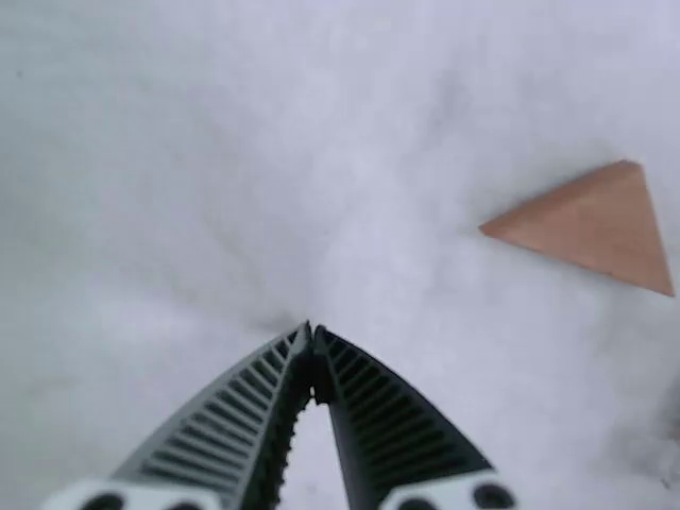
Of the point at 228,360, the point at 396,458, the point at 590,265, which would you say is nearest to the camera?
the point at 396,458

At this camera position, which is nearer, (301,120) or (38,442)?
(301,120)

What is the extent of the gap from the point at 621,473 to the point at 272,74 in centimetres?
14.9

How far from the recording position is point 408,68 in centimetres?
10.1

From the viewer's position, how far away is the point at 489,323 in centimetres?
12.5

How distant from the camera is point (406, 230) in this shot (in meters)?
0.12

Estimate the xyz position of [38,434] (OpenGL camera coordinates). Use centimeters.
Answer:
(-8.9, -5.2, -14.2)

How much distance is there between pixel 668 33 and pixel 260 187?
92 millimetres

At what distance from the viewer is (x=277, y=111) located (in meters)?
0.10

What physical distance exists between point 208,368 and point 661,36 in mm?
131

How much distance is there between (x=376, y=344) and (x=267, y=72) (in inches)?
2.84

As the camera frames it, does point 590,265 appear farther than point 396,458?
Yes

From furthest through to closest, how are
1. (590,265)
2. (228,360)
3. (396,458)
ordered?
(228,360) > (590,265) > (396,458)

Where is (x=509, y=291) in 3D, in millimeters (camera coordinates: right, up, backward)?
(43, -9, -121)

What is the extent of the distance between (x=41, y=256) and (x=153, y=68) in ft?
0.18

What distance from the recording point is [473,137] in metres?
0.11

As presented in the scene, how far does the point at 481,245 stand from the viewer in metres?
0.12

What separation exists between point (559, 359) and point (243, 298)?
0.09 metres

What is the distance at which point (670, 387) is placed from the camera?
13.2cm

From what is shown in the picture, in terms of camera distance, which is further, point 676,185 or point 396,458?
point 676,185

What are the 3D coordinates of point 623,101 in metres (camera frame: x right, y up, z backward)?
(0.060, 0.033, -0.103)

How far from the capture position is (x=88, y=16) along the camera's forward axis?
98mm

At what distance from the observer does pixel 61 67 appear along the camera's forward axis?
102 millimetres
